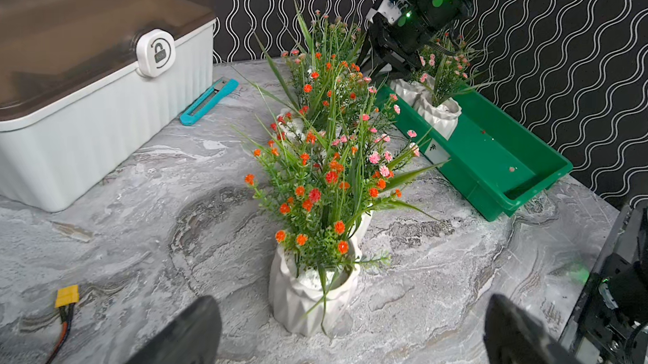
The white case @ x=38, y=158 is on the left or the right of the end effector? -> Left.
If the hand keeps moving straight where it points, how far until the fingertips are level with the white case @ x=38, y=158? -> 18.1 centimetres.
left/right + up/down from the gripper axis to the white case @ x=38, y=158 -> Left: 29.5 centimetres; down: 4.6 centimetres.
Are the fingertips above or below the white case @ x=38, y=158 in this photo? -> Below.
